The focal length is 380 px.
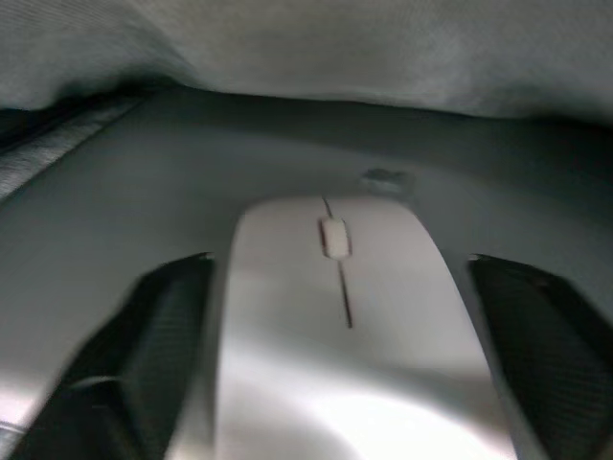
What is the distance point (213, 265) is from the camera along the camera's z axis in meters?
0.11

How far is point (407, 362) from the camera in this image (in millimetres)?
76

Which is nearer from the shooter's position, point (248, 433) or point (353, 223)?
point (248, 433)

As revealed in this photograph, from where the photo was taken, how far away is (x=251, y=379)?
0.07 meters

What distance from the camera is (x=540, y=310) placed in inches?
3.00

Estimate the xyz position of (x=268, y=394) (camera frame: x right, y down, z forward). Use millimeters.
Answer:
(-7, 31, 72)

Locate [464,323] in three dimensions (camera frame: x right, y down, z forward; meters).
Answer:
(0.034, 0.020, 0.083)

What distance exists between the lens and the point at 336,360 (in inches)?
2.97

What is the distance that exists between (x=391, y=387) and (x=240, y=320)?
0.111ft

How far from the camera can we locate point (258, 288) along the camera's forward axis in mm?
89

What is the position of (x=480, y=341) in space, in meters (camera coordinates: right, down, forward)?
(0.047, 0.029, 0.101)

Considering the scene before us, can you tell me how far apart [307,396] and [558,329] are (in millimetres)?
49

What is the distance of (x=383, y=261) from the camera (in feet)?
0.32

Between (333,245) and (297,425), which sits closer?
(297,425)

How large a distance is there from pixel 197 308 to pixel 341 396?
0.140 feet

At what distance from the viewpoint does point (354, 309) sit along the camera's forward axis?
8.5 centimetres

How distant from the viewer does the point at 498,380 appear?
3.56 inches

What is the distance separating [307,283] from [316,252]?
0.035 ft

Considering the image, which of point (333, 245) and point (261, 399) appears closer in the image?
point (261, 399)

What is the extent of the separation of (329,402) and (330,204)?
0.06 m
